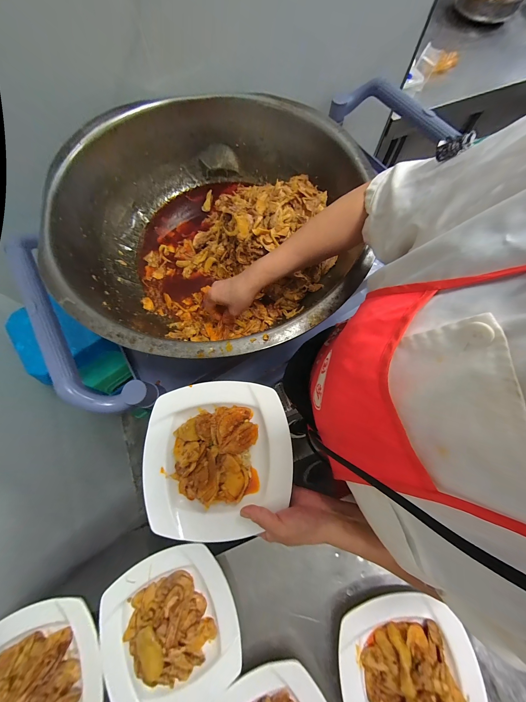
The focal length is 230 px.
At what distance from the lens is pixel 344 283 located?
384 millimetres

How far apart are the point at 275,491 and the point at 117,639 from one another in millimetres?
346

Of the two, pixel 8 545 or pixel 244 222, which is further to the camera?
pixel 8 545

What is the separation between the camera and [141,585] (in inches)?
14.96

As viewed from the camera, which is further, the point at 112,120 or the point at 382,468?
the point at 112,120

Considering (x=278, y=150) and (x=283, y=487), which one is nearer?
(x=283, y=487)

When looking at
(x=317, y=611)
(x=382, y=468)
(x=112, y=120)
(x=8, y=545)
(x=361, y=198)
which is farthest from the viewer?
(x=8, y=545)

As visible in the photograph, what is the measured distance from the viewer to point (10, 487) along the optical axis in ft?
2.34

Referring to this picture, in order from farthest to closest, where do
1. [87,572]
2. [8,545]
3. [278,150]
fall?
[87,572]
[8,545]
[278,150]

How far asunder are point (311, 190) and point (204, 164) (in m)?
0.29

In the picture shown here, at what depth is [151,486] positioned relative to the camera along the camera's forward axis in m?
0.32

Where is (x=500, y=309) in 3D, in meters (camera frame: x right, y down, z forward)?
(0.159, -0.028, 0.156)

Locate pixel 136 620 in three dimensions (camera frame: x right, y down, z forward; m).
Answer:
(-0.191, 0.407, 0.355)

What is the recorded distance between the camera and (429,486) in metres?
0.18

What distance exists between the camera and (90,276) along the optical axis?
455 mm

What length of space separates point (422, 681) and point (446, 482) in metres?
0.38

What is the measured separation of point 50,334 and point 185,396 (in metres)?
0.27

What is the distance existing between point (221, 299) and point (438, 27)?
51.78 inches

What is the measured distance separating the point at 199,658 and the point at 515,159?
677mm

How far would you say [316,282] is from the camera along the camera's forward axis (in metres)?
0.52

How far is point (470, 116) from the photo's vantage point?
83.5 centimetres

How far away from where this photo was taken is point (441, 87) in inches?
30.33

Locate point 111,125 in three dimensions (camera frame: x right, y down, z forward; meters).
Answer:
(-0.305, -0.452, 0.470)
